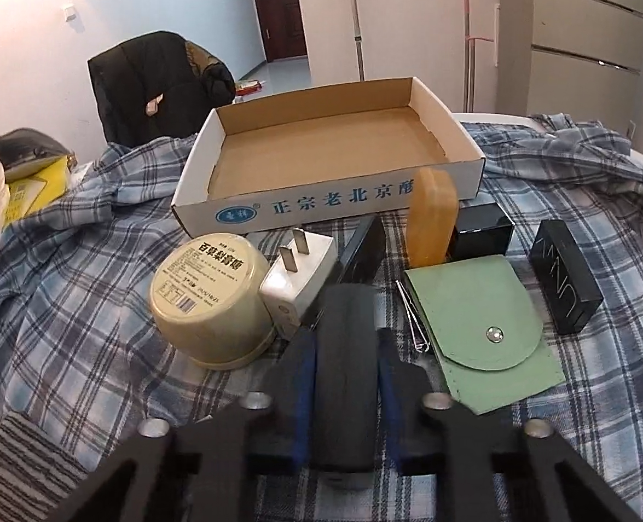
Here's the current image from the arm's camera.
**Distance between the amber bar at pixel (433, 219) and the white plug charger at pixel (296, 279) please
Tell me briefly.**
Just about 8.2cm.

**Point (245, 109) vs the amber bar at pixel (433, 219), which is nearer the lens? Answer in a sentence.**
The amber bar at pixel (433, 219) is closest.

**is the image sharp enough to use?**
Mostly yes, the tabletop items are fairly clear, though the gripper up close is a bit soft.

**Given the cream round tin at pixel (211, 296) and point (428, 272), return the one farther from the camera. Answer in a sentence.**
I'd go with point (428, 272).

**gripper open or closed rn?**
It looks nearly closed, with the jaws on either side of a dark upright object.

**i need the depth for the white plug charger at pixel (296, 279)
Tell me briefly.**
16.0cm from the camera.

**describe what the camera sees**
A gripper reaches over a plaid cloth holding a cream round container, a white plug, a green snap pouch, an amber bar and several black items, with an open cardboard box behind them and a chair with a dark jacket in the background.

